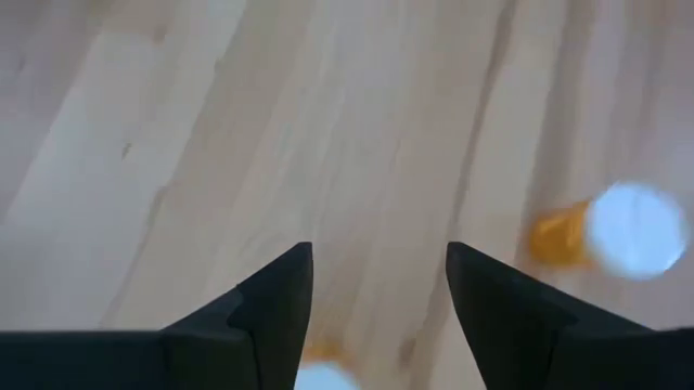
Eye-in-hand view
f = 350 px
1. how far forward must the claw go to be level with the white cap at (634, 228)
~64 mm
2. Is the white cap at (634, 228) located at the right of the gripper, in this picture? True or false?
true
